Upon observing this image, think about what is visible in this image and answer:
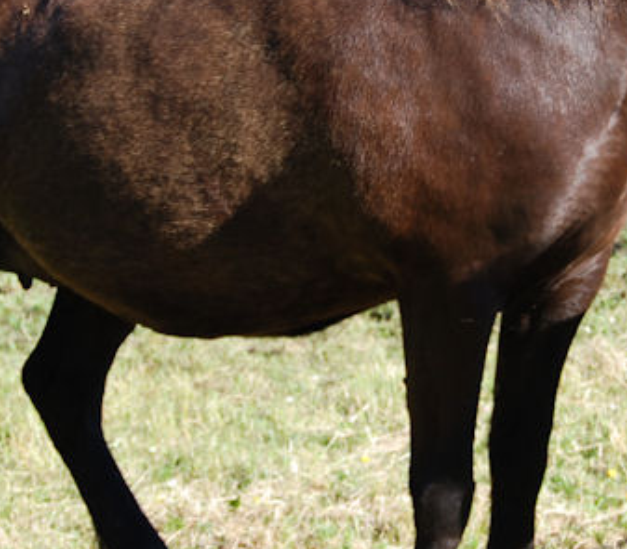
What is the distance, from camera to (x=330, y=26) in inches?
128

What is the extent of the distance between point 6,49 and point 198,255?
0.73m

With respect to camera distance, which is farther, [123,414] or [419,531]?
[123,414]

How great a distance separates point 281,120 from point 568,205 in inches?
25.2

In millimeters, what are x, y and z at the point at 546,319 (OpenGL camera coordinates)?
(525, -101, -3505)

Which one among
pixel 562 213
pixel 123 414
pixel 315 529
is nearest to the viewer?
pixel 562 213

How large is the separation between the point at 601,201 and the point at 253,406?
276 centimetres

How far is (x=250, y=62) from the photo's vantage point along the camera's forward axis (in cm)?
335

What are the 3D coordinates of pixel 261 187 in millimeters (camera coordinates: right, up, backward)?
(-112, 189, -3372)

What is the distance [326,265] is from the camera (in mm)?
3431

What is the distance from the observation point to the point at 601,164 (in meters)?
3.16

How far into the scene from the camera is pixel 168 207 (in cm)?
347

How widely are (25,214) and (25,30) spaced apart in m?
0.44

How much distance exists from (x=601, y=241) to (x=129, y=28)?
117 centimetres

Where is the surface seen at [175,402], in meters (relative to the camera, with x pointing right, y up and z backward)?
(-0.50, -0.47, -5.84)

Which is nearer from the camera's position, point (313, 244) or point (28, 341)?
point (313, 244)

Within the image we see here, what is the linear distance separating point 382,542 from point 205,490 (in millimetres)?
730

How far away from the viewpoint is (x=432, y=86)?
316 cm

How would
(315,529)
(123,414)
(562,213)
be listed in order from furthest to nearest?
(123,414), (315,529), (562,213)

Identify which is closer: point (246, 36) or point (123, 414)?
point (246, 36)

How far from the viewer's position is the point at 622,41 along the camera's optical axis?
10.4ft

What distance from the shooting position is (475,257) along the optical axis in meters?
3.21

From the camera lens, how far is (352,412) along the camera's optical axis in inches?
220
